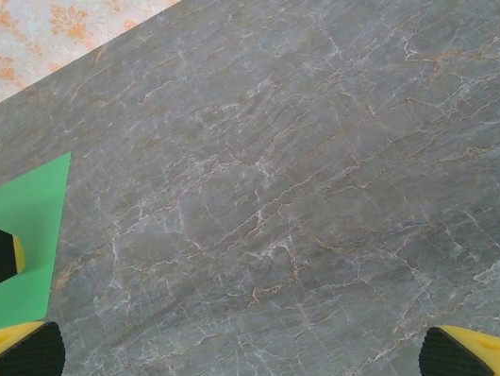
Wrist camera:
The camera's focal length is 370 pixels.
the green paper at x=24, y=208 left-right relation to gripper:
left
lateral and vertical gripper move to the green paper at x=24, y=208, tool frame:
0.245 m to the left; 0.116 m down
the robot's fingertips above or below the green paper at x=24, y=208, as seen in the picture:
below
